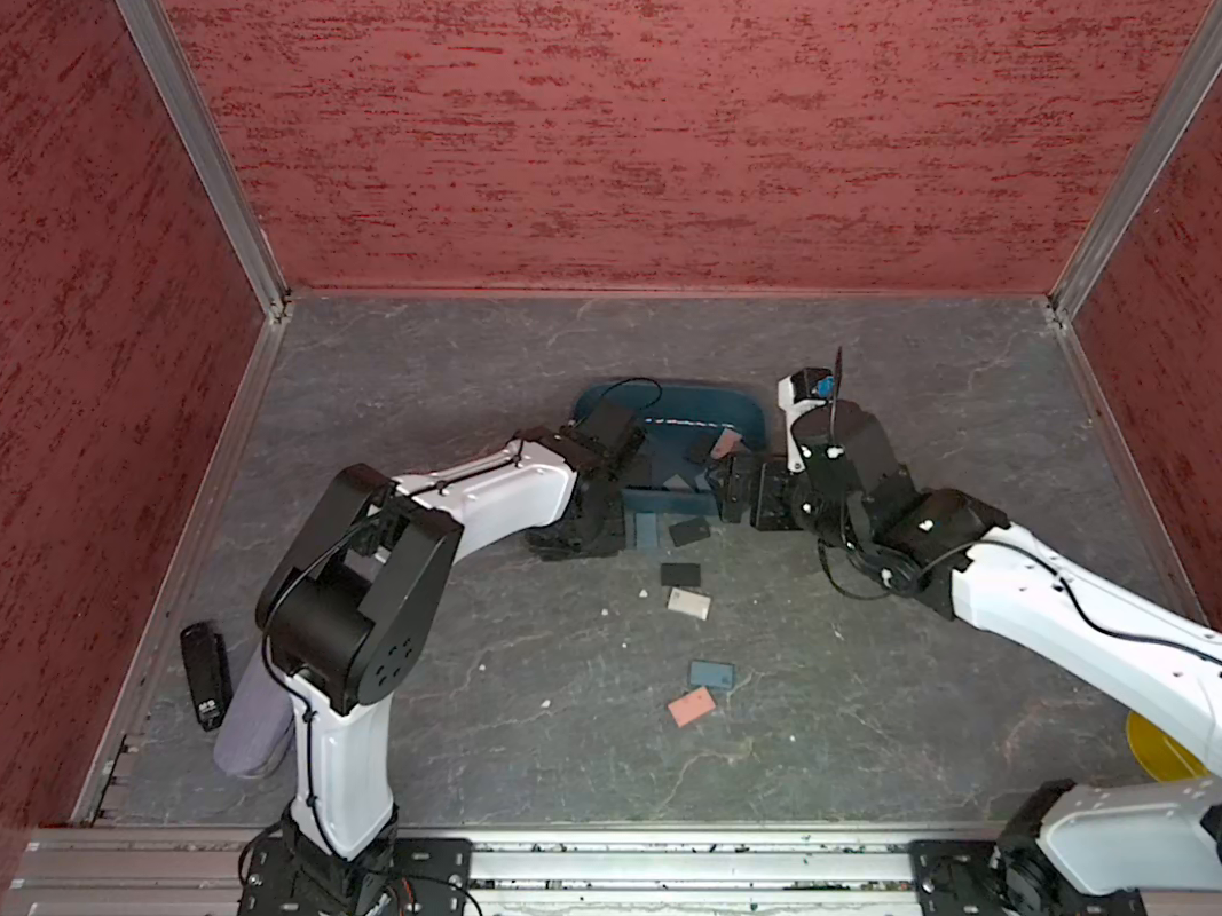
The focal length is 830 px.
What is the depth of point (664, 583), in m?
0.943
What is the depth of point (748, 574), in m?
0.959
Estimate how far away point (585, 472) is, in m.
0.704
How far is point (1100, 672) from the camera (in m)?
0.503
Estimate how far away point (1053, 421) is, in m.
1.100
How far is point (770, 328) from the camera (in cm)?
120.2
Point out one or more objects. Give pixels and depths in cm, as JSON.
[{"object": "cream white eraser", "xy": [686, 600], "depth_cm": 92.7}, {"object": "pink eraser", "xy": [698, 704], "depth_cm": 85.4}, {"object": "aluminium front rail", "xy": [531, 890], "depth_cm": 76.8}]
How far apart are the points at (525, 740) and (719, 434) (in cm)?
43.2
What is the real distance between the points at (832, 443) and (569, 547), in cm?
33.0
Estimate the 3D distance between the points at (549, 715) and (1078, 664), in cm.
52.6
